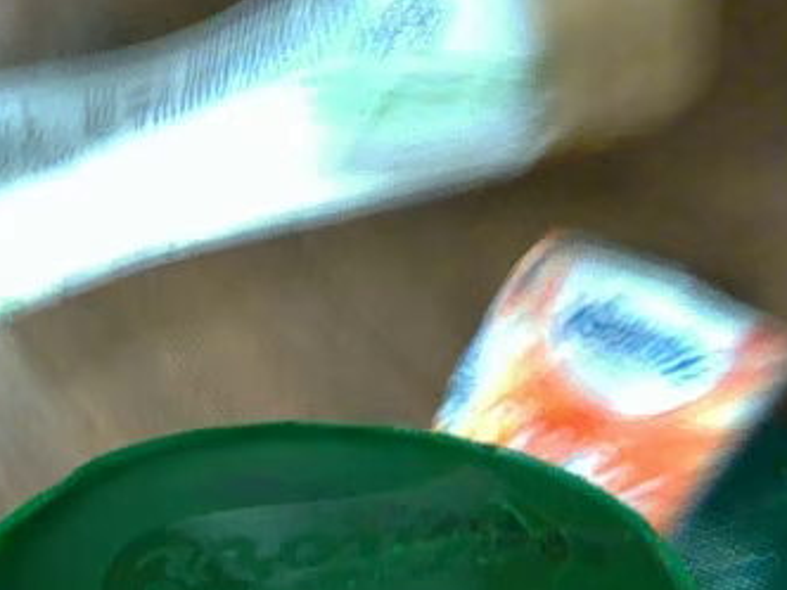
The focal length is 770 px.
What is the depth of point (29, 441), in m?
0.224
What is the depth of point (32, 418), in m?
0.222
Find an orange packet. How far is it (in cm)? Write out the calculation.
Location: (626, 368)
Edge pixels: (490, 315), (740, 440)
Apparent span = √((740 - 490)² + (440 - 315)²) = 280 px
Physical span ≈ 5.5 cm
Depth = focal length × physical span / apparent span = 770 × 5.5 / 280 = 15.1 cm
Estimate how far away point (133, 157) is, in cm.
15.5
